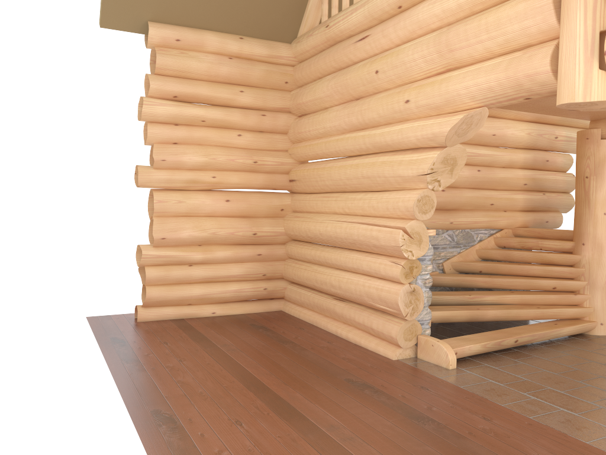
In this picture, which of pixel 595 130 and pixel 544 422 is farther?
pixel 595 130

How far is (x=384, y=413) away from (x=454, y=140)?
2.81 m

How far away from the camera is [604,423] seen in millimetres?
4393

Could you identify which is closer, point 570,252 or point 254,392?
point 254,392

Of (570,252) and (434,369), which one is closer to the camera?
(434,369)

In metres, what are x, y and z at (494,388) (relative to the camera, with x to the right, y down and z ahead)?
(1.89, 1.59, 5.18)

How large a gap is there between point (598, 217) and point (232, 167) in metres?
5.41

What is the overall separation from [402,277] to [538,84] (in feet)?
8.35

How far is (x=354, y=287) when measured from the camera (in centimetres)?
683

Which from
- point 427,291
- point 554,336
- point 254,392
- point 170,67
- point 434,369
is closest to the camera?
point 254,392

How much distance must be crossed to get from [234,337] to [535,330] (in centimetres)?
395

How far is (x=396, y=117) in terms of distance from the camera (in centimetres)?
614

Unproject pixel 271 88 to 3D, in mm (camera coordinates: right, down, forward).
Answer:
(-513, -2249, 8505)

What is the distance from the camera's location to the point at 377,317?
256 inches

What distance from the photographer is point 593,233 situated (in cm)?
744

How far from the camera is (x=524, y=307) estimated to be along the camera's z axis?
7224mm

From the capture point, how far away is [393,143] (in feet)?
20.3

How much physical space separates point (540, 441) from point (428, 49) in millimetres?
3872

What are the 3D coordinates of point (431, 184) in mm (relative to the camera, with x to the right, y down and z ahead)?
(1426, -477, 5841)

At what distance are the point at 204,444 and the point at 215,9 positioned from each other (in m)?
6.25

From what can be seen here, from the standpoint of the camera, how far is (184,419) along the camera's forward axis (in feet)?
14.2

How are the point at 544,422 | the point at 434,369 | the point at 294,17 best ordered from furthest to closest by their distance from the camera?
the point at 294,17, the point at 434,369, the point at 544,422

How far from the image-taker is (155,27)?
7537 mm
